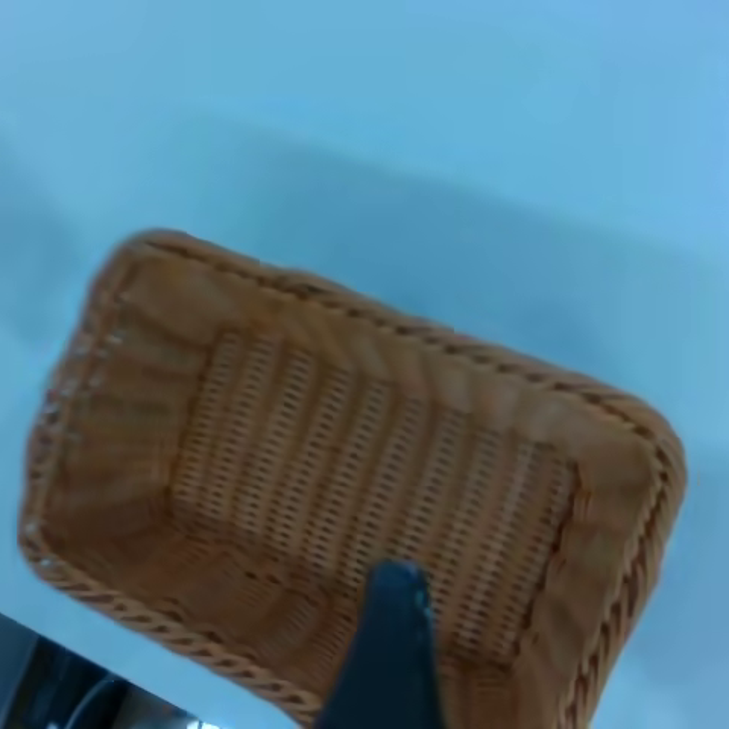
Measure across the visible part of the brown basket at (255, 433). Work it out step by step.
Actual size: about 31.8 cm
Edge pixels: (46, 402), (633, 620)
Apparent size = sqrt((633 - 46)^2 + (620 - 402)^2) = 626 px
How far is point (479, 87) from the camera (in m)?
0.604
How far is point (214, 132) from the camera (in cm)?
65.9
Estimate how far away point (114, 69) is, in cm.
68.9
